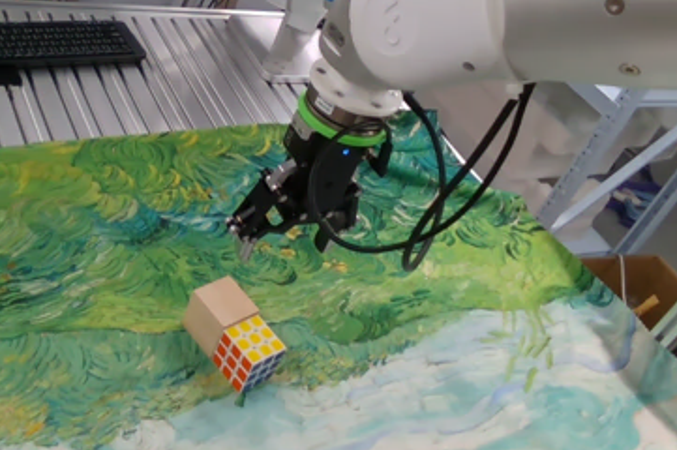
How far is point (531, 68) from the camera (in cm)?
50.0
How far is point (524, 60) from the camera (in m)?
0.498
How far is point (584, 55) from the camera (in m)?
0.467
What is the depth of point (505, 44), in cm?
49.9
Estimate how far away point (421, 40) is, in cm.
53.8
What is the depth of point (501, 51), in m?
0.503
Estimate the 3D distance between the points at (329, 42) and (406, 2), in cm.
21.4
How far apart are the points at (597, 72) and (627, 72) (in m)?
0.017
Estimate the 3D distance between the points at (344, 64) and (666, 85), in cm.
31.8
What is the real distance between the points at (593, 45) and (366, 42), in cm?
15.5
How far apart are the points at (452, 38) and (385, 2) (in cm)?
5.5
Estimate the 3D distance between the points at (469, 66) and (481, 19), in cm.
3.3
